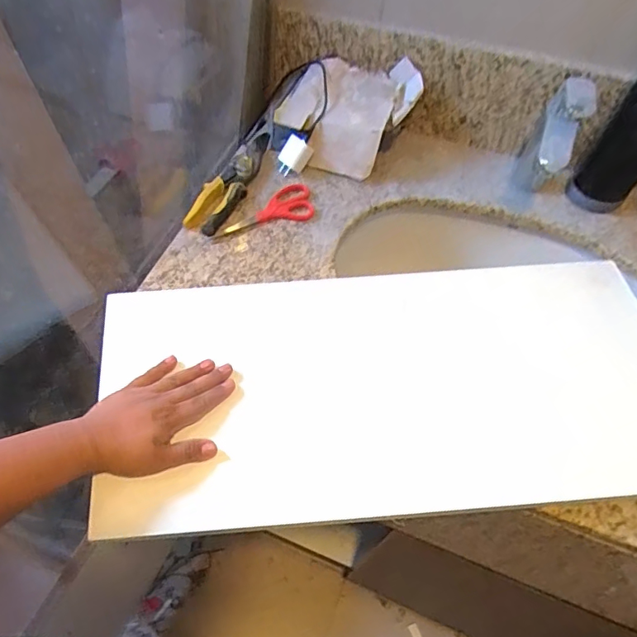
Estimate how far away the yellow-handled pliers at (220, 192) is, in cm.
76.3
